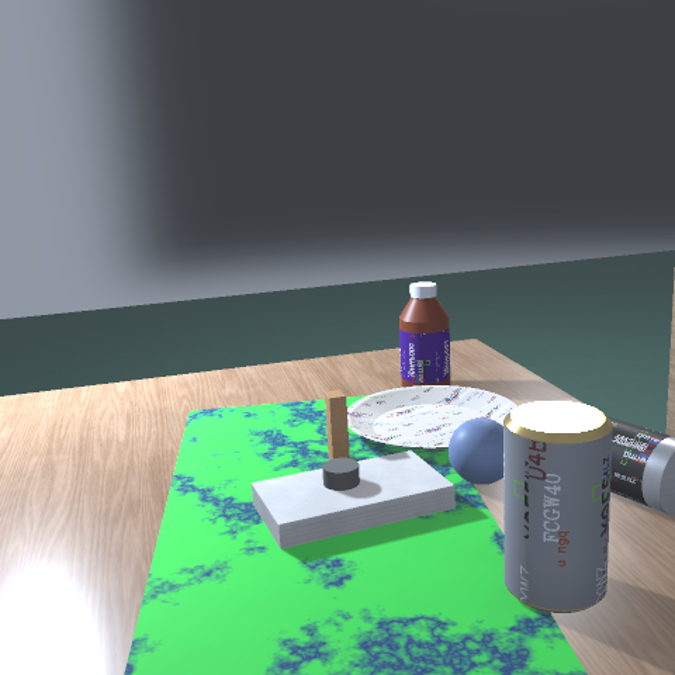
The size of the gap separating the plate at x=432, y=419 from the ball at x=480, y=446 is 22 mm.
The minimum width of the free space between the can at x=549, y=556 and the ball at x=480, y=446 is 107 mm.
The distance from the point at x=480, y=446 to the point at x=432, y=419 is 178 mm.
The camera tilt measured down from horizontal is 15°.
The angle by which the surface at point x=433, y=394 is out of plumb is 65°.
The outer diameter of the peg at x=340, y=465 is 30 mm.
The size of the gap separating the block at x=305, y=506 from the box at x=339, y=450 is 40 mm.
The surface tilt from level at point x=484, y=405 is 23°.
